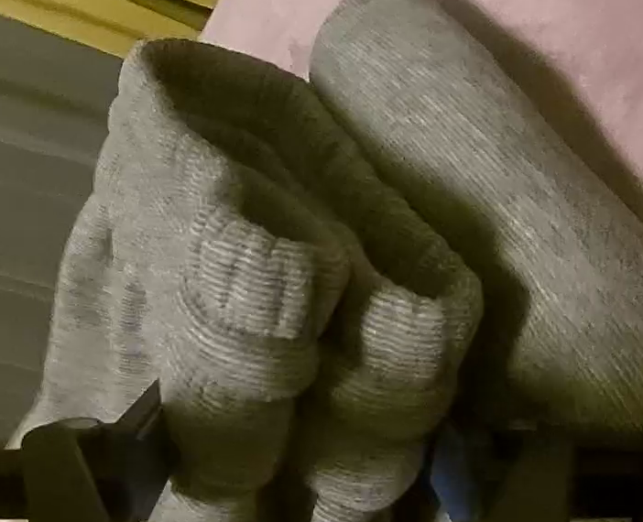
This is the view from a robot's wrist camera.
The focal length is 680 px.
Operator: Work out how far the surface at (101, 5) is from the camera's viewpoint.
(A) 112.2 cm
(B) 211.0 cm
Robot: A
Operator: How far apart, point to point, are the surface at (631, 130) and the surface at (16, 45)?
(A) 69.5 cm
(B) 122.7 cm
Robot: B
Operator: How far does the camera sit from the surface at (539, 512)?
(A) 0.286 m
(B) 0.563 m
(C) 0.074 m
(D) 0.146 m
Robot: C
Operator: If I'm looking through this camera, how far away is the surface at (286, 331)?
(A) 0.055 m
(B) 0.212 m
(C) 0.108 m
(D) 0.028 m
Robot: C
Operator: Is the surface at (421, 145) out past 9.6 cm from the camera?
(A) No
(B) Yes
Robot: B
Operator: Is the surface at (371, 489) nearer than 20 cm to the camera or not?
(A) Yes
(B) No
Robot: A
